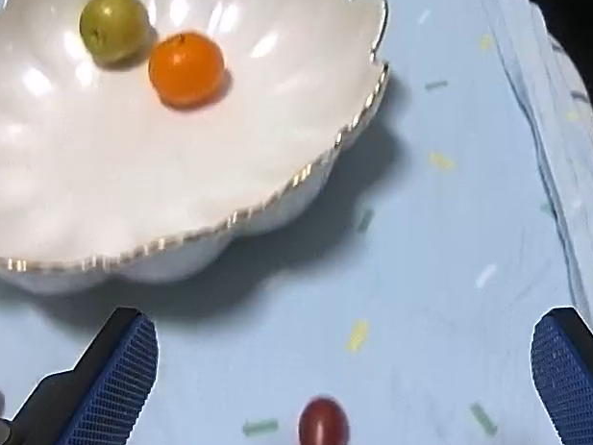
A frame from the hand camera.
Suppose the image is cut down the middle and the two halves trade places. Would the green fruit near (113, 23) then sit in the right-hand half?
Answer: Yes.
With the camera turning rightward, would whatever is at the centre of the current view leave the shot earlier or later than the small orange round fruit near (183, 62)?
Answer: Later.
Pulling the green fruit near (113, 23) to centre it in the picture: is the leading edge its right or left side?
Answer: Right.
